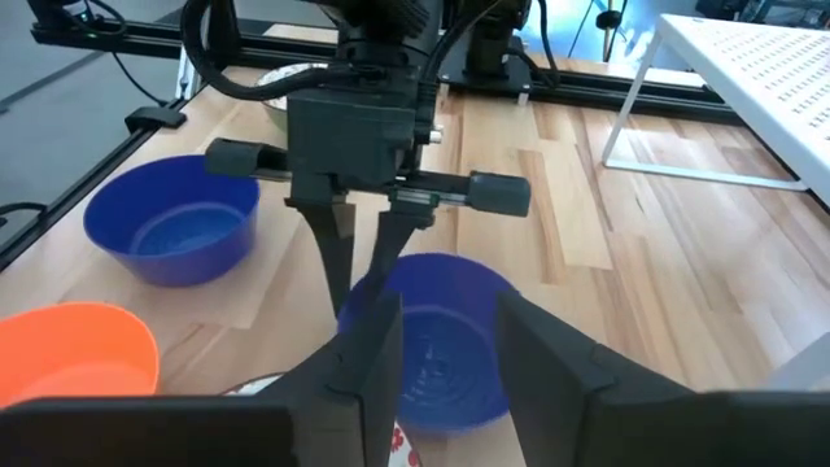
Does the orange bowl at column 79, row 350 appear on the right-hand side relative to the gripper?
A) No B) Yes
A) No

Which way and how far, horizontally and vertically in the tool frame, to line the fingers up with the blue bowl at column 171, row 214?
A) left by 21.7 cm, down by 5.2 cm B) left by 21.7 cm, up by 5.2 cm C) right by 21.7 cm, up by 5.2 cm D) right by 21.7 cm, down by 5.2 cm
A) left by 21.7 cm, down by 5.2 cm

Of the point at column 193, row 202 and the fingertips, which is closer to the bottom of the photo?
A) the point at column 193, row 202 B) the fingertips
B) the fingertips

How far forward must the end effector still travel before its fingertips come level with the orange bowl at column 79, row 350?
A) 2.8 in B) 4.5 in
B) 4.5 in

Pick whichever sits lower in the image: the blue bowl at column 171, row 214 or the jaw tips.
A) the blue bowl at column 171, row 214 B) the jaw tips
B) the jaw tips

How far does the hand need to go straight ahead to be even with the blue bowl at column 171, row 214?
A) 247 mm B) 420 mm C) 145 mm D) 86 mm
A) 247 mm

